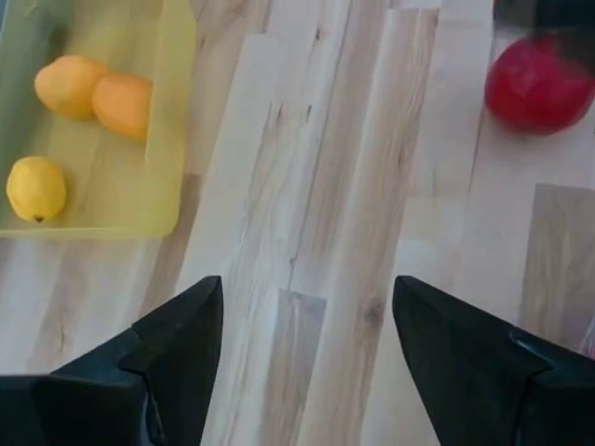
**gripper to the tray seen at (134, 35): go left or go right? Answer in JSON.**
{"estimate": "left"}

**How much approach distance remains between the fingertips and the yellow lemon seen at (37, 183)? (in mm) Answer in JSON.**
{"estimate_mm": 268}

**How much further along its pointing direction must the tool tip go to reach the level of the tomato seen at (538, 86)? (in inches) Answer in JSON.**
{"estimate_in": 6.5}

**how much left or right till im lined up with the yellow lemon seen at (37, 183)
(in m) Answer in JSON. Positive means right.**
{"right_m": -0.230}

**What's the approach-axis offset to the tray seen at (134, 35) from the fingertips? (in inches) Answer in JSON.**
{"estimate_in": 15.0}

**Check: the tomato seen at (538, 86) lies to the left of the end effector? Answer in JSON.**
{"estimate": false}

